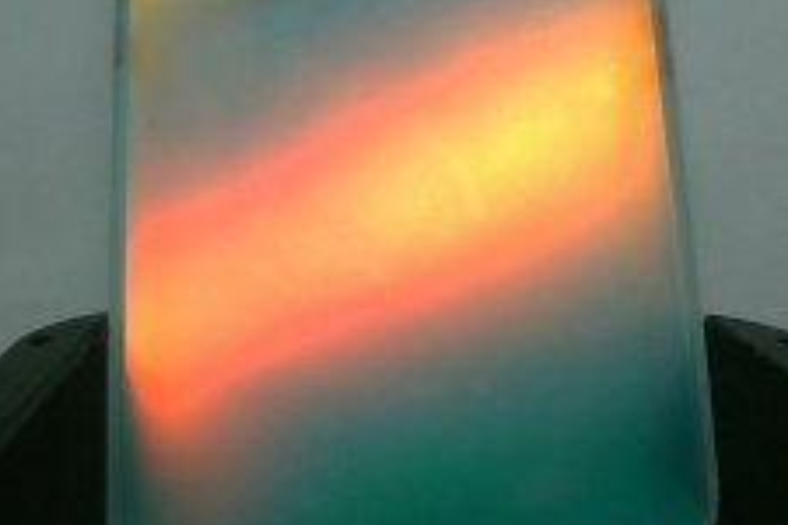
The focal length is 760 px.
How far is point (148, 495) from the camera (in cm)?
8.5
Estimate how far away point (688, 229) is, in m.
0.094
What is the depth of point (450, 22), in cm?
9.5
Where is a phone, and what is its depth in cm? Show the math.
Position in the image: (408, 519)
Edge pixels: (120, 304), (691, 304)
Span in the image = 691 - 120 = 571 px
Real span ≈ 6.8 cm
Distance from the camera = focal length × real span / span in the image = 760 × 6.8 / 571 = 9.1 cm
